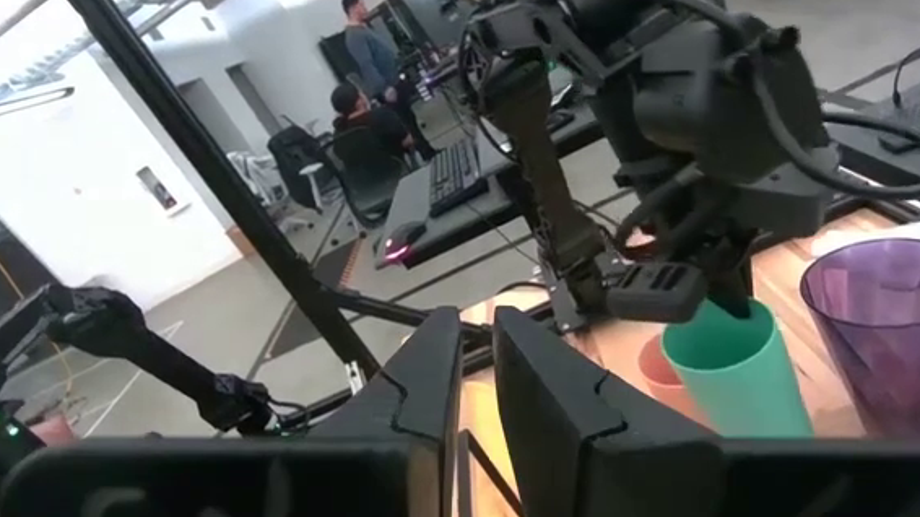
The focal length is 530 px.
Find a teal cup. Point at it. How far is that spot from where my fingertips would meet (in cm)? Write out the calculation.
Where the fingertips would meet: pixel (483, 326), depth ~ 10.9 cm
Teal cup: pixel (724, 351), depth ~ 41.0 cm
Forward = object depth - fingertip depth = 41.0 - 10.9 = 30.1 cm
Right of the fingertips ~ 21.9 cm
Down from the fingertips ~ 7.2 cm
Total distance = sqrt(forward**2 + right**2 + down**2) = sqrt(30.1**2 + 21.9**2 + 7.2**2) = 37.9 cm
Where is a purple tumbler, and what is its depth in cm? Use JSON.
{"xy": [880, 286], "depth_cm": 38.6}
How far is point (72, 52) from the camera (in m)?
4.515
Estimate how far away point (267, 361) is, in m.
3.369
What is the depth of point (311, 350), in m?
3.197
